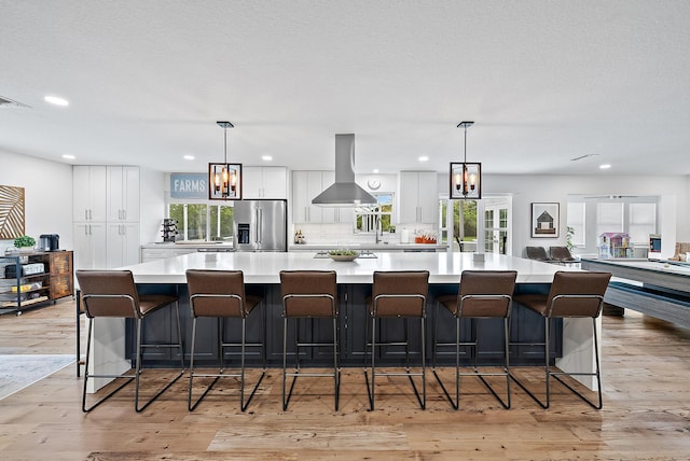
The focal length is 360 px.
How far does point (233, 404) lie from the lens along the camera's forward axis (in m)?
2.52

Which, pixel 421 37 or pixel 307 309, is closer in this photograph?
pixel 421 37

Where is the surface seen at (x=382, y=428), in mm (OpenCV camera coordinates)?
(232, 1234, 2230)

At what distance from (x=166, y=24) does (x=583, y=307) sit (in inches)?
122

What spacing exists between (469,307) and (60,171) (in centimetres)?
692

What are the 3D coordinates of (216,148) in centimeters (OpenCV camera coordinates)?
(-177, -113, 490)

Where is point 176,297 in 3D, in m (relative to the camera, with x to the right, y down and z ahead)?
(-1.34, 0.54, 2.84)

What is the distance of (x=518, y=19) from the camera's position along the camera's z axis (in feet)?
6.06

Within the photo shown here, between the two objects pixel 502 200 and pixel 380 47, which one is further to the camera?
pixel 502 200

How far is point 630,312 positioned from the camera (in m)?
5.10

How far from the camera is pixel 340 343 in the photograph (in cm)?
304

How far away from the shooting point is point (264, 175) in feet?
21.6

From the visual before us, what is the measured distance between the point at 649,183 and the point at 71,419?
10.1 meters

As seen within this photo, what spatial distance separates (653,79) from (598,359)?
207 cm

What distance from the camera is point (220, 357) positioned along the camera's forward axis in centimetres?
301

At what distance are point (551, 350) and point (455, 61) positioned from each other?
252 centimetres

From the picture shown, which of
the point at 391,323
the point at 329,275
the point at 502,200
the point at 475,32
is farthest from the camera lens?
the point at 502,200

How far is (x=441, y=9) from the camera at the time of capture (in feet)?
5.77

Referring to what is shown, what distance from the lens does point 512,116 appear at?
344 cm

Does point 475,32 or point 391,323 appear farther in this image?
point 391,323

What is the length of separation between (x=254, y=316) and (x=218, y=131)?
2225mm

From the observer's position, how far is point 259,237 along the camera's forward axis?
6.46 m

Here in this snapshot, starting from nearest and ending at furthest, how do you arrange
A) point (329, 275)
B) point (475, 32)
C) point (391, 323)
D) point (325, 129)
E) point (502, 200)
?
1. point (475, 32)
2. point (329, 275)
3. point (391, 323)
4. point (325, 129)
5. point (502, 200)
